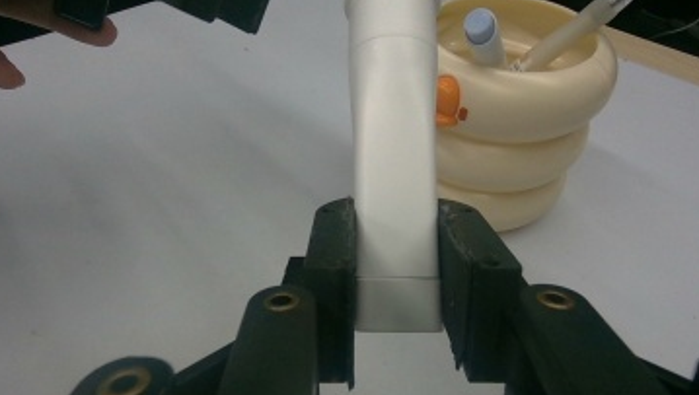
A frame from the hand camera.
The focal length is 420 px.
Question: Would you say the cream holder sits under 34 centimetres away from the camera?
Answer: yes

